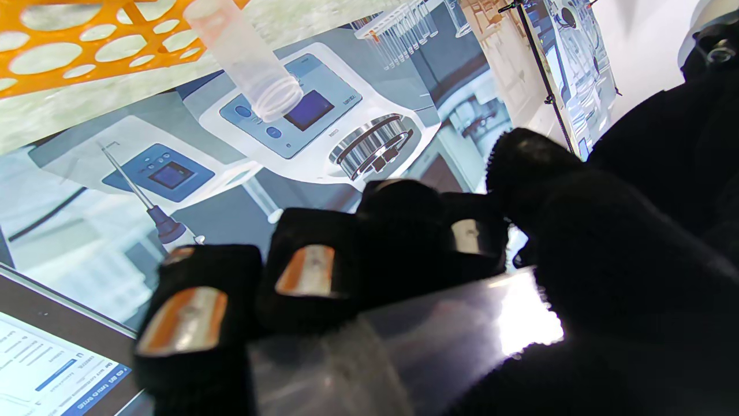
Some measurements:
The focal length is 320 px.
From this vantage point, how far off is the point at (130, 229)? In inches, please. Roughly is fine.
Maybe 19 in.
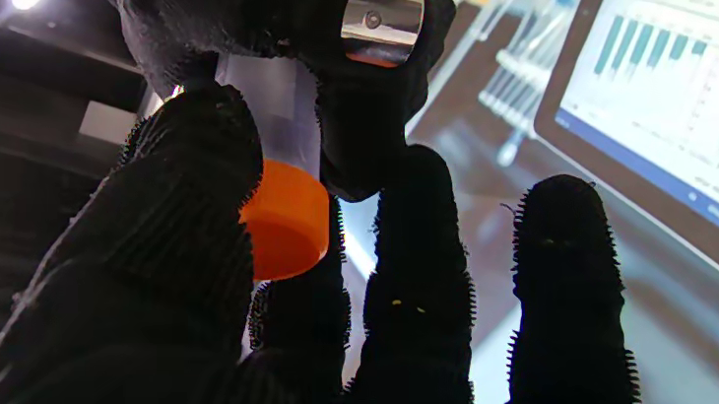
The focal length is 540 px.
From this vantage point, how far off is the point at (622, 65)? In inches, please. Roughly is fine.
Maybe 30 in.
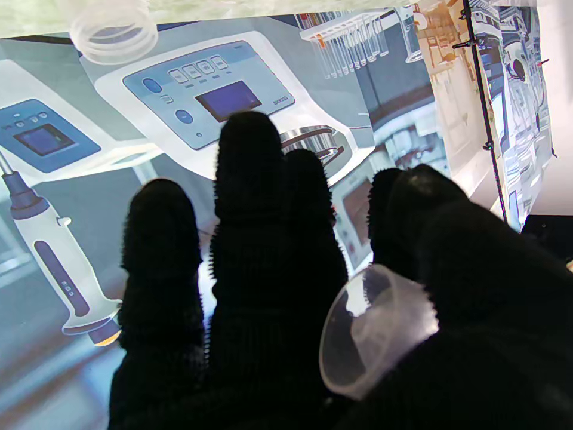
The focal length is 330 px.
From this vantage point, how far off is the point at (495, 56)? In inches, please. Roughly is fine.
Maybe 56 in.
